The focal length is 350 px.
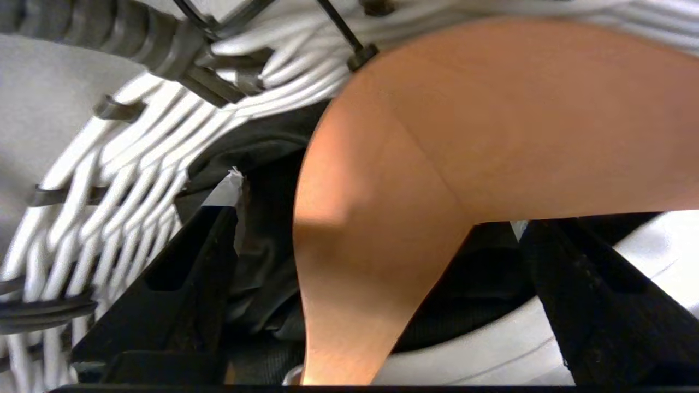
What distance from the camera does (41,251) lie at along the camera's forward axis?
4.72 inches

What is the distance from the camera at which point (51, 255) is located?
0.124 metres

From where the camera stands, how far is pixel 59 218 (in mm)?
116

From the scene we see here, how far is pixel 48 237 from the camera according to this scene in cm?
11.9

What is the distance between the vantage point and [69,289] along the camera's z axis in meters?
0.137

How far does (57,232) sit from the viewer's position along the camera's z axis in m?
0.118

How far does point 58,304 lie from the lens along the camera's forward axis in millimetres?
134

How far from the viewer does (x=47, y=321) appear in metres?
0.131
